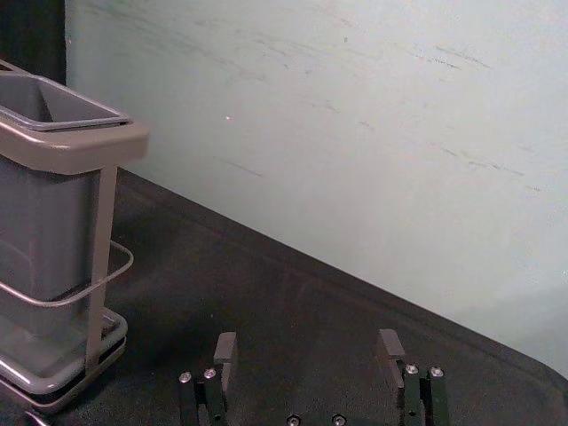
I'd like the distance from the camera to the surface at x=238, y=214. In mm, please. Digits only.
806

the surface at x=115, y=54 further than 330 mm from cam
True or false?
True.

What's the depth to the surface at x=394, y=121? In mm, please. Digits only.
631

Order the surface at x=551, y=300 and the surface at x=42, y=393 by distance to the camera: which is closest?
surface at x=42, y=393

